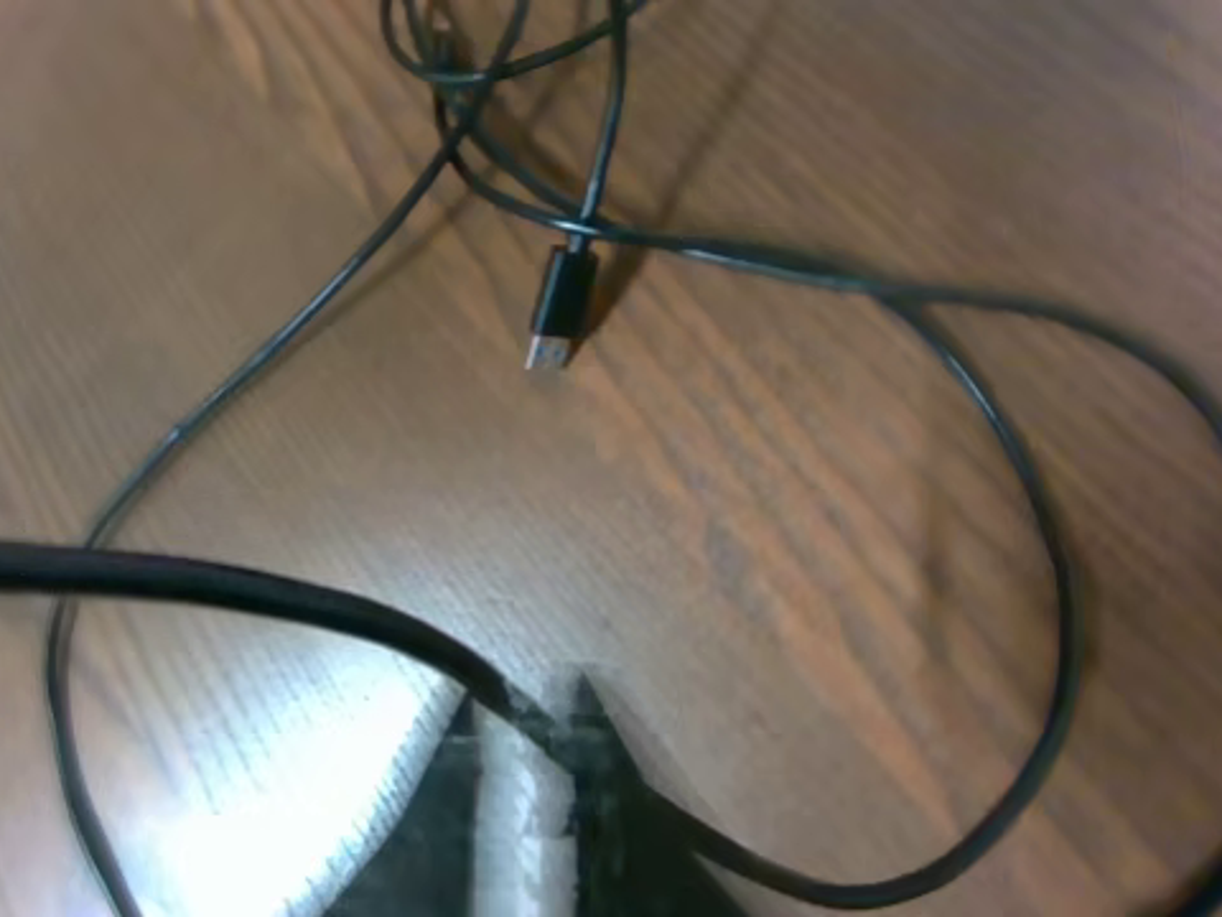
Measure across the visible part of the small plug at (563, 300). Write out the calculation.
Physical span ≈ 3.7 cm
Edges: (551, 367), (572, 252)
Span in the image = √((572 − 551)² + (367 − 252)²) = 117 px
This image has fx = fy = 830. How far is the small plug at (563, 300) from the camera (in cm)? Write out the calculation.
Depth = focal length × physical span / span in the image = 830 × 3.7 / 117 = 26.2 cm
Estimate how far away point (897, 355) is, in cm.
23.8
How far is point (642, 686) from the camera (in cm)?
23.8
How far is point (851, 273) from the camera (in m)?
0.246
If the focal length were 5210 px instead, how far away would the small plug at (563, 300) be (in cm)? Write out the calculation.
Depth = focal length × physical span / span in the image = 5210 × 3.7 / 117 = 164.8 cm
